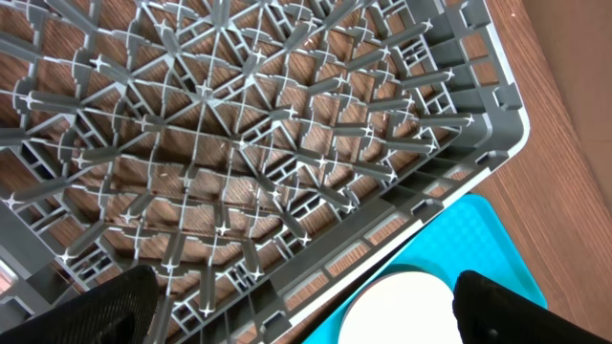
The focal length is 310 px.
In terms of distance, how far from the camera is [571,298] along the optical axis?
0.55 meters

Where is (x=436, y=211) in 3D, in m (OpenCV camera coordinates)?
(0.131, 0.039, 0.312)

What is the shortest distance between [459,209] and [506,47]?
242 mm

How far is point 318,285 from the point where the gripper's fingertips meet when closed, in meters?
0.25

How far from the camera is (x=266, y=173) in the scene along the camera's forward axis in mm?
349

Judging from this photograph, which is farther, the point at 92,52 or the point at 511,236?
the point at 511,236

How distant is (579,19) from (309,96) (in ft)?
1.22

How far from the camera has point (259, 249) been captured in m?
0.36

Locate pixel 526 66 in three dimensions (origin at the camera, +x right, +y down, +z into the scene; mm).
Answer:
(325, -158, 454)

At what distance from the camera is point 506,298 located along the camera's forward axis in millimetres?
74

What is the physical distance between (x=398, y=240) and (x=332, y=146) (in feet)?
0.43

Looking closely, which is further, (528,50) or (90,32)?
(528,50)

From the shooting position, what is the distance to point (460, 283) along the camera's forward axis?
3.69 inches

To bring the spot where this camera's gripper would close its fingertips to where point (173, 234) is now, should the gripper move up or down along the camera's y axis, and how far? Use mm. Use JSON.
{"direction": "down", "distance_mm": 31}

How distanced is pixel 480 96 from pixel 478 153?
0.07 meters

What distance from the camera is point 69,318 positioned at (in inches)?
2.44

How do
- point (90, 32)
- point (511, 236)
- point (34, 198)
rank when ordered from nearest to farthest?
1. point (34, 198)
2. point (90, 32)
3. point (511, 236)

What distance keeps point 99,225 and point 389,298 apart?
1.135 feet

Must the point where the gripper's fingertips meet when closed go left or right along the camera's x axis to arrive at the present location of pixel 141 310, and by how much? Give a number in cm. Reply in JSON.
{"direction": "left", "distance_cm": 4.6}

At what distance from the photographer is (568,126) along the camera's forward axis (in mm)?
493

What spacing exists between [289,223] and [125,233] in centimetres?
16.7

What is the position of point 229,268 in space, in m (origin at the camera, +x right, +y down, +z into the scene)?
(-0.086, 0.108, 0.347)

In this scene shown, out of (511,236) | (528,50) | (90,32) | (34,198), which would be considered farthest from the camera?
(511,236)

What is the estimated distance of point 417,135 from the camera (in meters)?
0.39

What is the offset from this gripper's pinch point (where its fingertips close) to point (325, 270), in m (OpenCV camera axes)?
(0.020, 0.065, 0.217)

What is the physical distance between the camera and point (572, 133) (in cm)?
49.8
